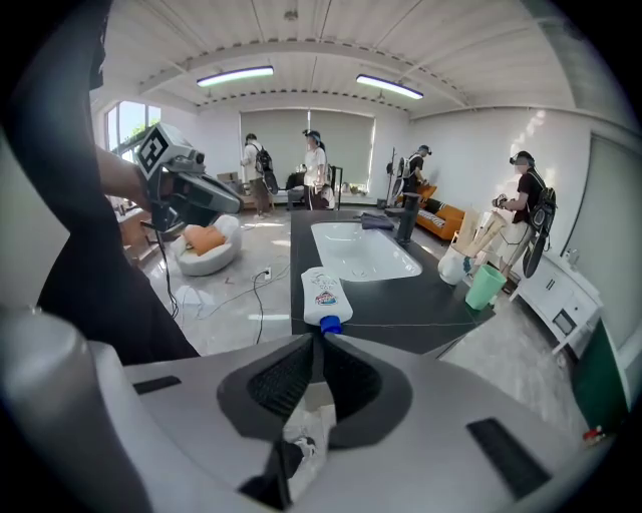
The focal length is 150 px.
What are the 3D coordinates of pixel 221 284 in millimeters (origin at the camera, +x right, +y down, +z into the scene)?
(-1013, 254, 1379)

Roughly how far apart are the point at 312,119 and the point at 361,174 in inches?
78.03

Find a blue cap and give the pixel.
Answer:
(330, 325)

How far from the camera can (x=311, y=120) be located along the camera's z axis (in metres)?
3.033

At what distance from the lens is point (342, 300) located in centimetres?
23.4

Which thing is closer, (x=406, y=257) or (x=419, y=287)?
(x=419, y=287)

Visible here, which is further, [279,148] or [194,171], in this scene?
[279,148]

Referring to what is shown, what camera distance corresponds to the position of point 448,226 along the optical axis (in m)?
2.180

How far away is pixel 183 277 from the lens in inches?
55.60

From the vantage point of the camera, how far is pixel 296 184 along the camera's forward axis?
3570 millimetres

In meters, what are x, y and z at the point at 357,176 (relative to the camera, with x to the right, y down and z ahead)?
(1.056, -2.341, 3.920)

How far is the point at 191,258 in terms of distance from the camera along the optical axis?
4.446 ft

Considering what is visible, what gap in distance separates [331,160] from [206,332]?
4318 mm

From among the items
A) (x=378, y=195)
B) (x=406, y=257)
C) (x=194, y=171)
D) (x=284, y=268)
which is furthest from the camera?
(x=378, y=195)

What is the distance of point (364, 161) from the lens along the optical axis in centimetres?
371.4

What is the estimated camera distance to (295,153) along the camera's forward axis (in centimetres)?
338.1

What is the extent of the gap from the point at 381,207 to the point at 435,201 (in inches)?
63.69

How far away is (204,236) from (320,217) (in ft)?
4.942
